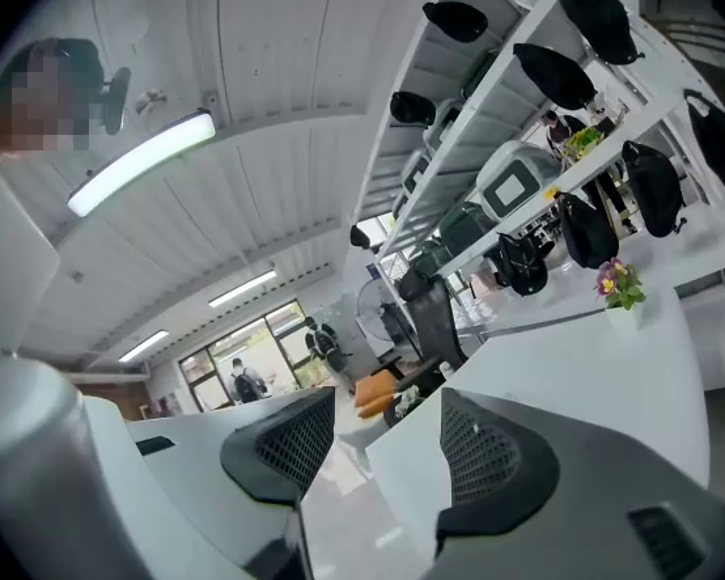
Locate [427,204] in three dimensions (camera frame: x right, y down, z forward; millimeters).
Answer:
(412, -554, 1185)

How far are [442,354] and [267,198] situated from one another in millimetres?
2463

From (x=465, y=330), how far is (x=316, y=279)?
4122 millimetres

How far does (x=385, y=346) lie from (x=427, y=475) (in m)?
4.243

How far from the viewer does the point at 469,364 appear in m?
0.610

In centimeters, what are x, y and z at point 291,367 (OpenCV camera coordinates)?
(-168.4, 178.9, 435.3)

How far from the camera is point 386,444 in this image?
449 millimetres

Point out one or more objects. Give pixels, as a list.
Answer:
- ceiling strip light (141, 163)

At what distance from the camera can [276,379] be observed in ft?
13.763

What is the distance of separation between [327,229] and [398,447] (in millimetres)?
3273

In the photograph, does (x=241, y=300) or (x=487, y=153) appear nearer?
(x=487, y=153)

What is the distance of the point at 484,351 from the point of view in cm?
62.6

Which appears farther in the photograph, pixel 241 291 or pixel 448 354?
pixel 241 291

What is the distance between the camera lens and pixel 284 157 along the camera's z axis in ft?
5.958

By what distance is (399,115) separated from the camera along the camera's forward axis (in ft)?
2.355

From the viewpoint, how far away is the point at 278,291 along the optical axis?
458.0 cm

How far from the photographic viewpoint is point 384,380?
2055 millimetres

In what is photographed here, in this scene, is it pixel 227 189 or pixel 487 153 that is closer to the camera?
pixel 487 153
